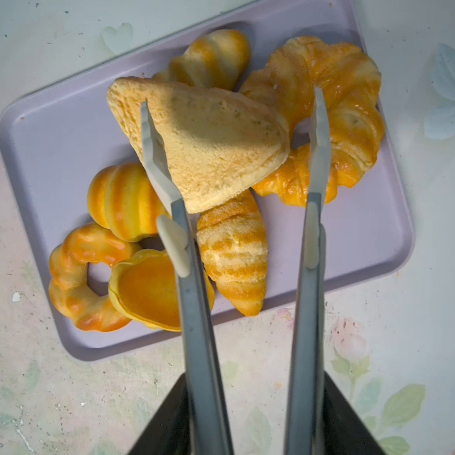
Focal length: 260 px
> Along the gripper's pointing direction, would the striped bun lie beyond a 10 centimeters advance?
yes
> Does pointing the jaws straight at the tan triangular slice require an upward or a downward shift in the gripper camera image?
up
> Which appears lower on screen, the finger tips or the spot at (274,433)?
the spot at (274,433)
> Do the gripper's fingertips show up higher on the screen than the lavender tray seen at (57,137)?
no
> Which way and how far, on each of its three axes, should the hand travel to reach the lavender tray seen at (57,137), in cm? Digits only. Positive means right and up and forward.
-20.4, 5.4, 23.2
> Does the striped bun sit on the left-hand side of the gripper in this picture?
yes
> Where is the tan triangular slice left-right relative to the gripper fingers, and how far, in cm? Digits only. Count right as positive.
-2.5
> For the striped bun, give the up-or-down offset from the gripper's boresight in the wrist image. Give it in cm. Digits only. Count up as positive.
1.6
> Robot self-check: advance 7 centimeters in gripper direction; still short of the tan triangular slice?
yes
